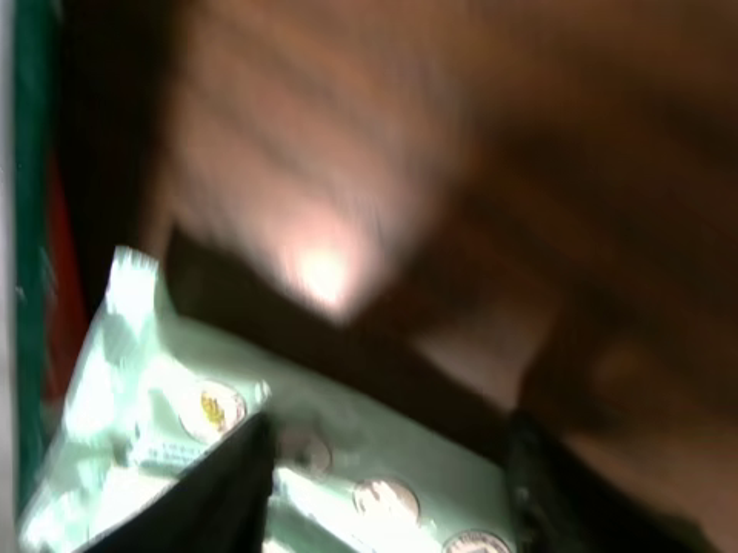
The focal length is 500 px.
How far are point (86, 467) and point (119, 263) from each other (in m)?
0.045

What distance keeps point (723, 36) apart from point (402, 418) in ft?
0.280

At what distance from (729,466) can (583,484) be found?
46 millimetres

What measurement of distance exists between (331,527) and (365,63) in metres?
0.090

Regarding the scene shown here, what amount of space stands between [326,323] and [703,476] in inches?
3.07

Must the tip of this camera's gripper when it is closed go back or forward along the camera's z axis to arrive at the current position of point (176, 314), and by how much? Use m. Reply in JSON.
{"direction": "forward", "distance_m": 0.017}

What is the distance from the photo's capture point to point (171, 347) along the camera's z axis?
4.08 inches

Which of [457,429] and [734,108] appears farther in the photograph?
[457,429]

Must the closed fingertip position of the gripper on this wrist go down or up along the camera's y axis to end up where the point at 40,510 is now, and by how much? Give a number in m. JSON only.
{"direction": "down", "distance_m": 0.018}

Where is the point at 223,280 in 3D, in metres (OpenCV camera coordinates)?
(-0.031, 0.001, 0.108)

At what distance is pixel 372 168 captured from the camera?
91 millimetres

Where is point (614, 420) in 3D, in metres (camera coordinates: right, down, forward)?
(0.047, 0.027, 0.093)

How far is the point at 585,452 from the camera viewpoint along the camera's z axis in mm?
97

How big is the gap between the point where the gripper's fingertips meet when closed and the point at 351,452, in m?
0.007

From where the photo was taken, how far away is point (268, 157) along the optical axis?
0.313ft

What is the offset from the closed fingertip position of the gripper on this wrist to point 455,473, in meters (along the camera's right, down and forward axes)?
(0.016, 0.005, 0.005)

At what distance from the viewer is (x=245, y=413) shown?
10.2 centimetres

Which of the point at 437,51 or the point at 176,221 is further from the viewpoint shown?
the point at 176,221

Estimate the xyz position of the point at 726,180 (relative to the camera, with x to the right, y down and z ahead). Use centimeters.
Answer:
(5.6, -1.5, 7.6)

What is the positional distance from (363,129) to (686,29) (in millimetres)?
52

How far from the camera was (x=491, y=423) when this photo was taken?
101mm

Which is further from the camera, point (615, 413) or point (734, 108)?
point (615, 413)

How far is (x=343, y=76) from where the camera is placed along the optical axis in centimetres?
8.7

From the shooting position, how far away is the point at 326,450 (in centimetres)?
9.9

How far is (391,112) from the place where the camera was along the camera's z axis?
3.40 inches
